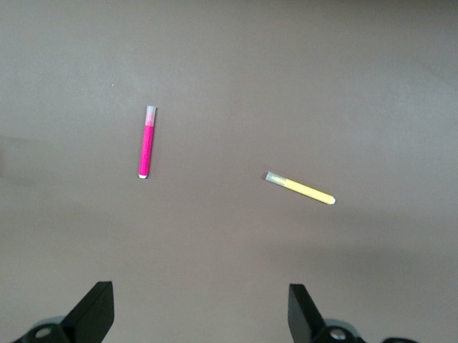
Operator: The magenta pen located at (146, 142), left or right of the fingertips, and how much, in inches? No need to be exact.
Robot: 5 inches left to line up with the magenta pen located at (146, 142).
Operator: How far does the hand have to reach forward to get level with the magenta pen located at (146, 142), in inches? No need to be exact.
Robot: Close to 16 inches.
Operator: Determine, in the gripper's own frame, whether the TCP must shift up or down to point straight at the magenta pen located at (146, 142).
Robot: To aim directly at the magenta pen located at (146, 142), the end effector must shift, in its own frame, up.
